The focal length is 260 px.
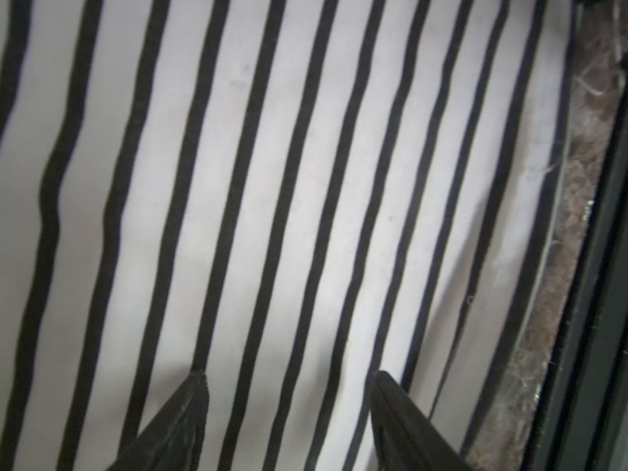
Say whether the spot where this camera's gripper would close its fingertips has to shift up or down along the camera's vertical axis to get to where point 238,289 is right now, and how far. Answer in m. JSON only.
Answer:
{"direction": "up", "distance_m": 0.031}

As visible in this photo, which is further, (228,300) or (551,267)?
(551,267)

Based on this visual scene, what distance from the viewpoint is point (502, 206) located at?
5.20 inches

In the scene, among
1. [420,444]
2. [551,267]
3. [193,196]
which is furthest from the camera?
[551,267]

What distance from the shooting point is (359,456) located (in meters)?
0.122

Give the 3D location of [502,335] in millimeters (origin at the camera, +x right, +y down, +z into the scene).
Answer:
(92, 46, 140)

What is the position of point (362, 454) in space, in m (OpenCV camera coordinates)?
(0.022, 0.093, 0.123)

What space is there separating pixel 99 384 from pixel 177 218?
63mm

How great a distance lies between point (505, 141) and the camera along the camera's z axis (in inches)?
5.07

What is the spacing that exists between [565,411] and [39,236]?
0.838 feet

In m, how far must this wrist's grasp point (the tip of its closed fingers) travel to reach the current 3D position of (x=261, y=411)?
0.025

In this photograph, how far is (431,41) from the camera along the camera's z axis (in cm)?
11.3

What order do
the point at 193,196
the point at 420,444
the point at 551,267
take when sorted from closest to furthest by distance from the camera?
the point at 420,444
the point at 193,196
the point at 551,267

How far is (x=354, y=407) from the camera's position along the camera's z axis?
11.9 centimetres

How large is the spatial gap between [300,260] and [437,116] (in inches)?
3.22

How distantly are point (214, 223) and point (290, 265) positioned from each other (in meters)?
0.033

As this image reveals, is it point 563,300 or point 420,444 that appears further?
point 563,300

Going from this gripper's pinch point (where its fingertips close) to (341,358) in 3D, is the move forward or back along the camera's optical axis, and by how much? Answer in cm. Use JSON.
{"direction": "forward", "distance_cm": 2.0}

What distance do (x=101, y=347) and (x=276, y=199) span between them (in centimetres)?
8.0

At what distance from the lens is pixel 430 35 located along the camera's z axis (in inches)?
4.44

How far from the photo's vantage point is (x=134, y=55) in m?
0.082

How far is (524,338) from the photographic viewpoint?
0.476 feet

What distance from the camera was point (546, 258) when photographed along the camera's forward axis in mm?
144

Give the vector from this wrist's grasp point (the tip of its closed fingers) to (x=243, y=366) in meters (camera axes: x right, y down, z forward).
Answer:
(-0.019, -0.001, 0.008)

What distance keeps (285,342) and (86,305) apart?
7.3 cm

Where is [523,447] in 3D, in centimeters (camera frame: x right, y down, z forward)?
(11.1, 10.6, 15.3)
